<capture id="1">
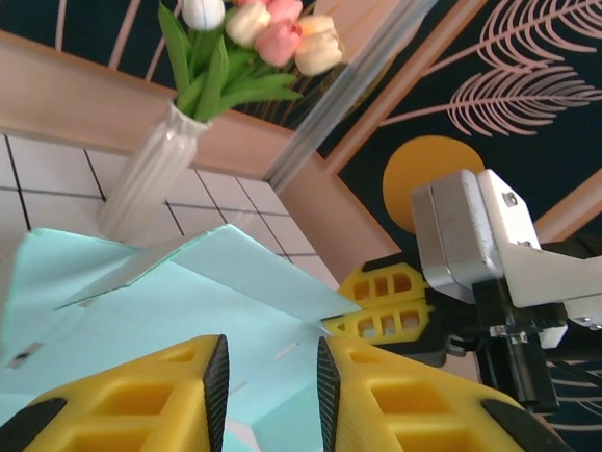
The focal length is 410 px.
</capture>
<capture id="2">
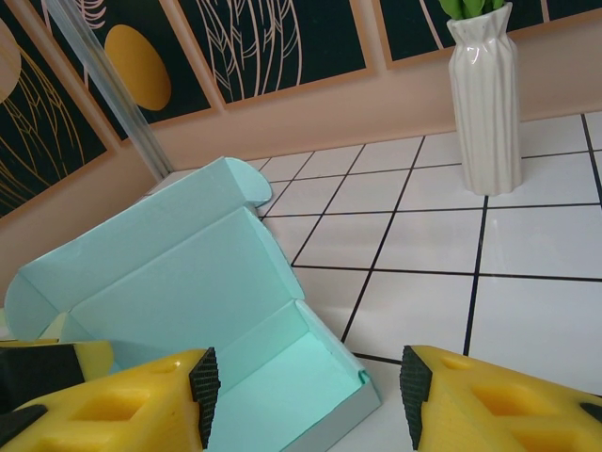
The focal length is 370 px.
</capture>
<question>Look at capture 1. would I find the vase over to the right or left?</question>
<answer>left</answer>
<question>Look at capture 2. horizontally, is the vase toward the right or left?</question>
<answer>right</answer>
